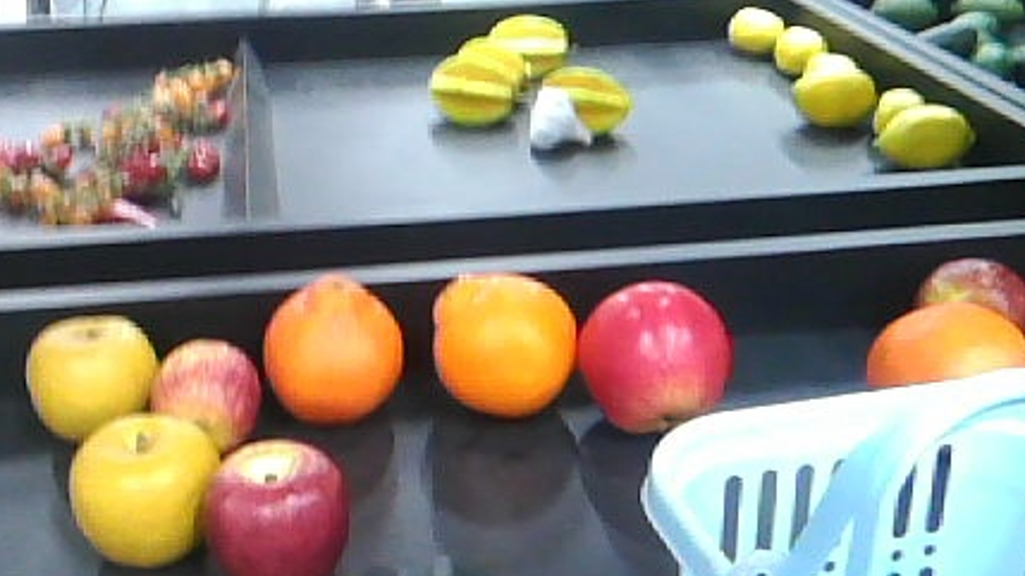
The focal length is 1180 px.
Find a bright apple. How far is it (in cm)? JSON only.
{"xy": [655, 347], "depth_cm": 70.7}
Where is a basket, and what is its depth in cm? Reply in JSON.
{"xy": [968, 517], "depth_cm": 51.4}
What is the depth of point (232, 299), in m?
0.796
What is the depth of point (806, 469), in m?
0.503
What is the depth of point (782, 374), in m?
0.823
